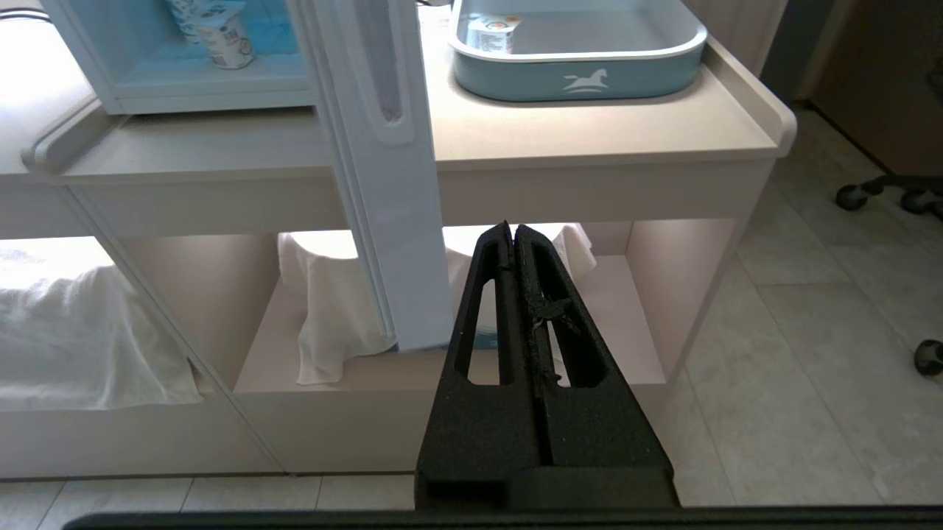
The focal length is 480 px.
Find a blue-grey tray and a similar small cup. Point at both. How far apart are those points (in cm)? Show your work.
Blue-grey tray: pixel (575, 73), depth ≈ 59.5 cm
Similar small cup: pixel (493, 34), depth ≈ 63.8 cm
Offset across the image ≈ 12.1 cm
Depth offset = 63.8 − 59.5 = 4.3 cm
Distance = √(offset across the image² + depth offset²) = √(12.1² + 4.3²) = 12.8 cm
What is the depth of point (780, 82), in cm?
218.2
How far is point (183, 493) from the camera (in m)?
1.150
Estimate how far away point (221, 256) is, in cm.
86.9
